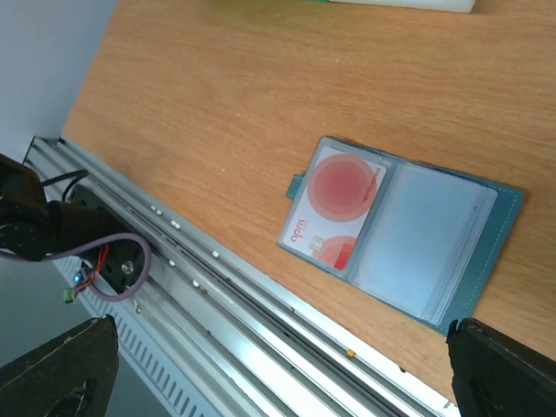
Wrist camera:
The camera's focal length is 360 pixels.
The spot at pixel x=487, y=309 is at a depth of 0.223m.
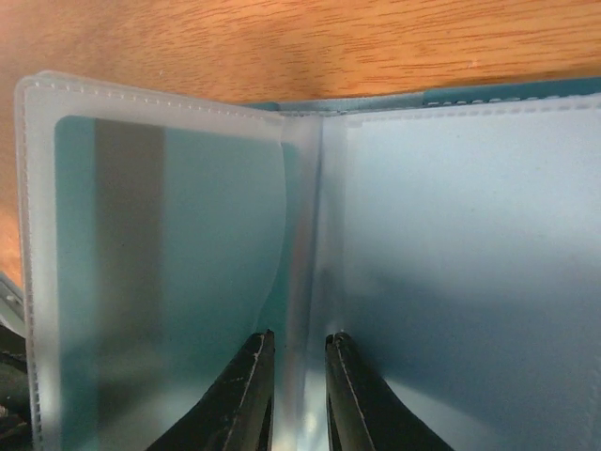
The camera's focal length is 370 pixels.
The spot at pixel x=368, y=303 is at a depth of 0.091m.
